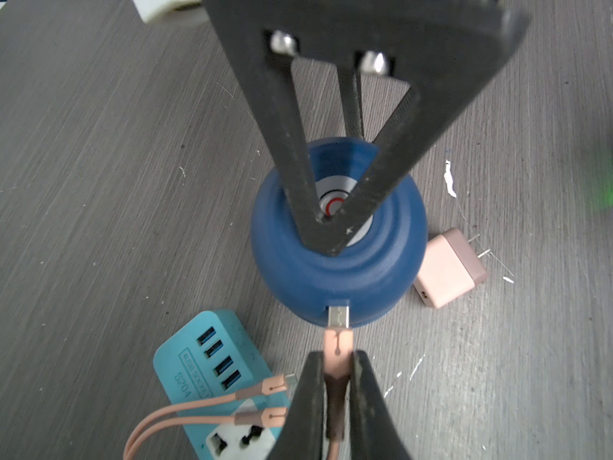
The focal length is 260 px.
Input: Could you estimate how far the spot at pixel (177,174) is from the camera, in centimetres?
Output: 25.4 centimetres
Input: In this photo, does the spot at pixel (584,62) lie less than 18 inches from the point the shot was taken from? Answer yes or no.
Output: yes
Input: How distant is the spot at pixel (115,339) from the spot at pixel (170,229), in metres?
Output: 0.088 metres
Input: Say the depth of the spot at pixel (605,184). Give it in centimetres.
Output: 20.0 centimetres
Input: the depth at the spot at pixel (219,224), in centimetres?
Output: 23.5 centimetres
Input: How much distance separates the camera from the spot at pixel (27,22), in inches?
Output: 13.3 inches
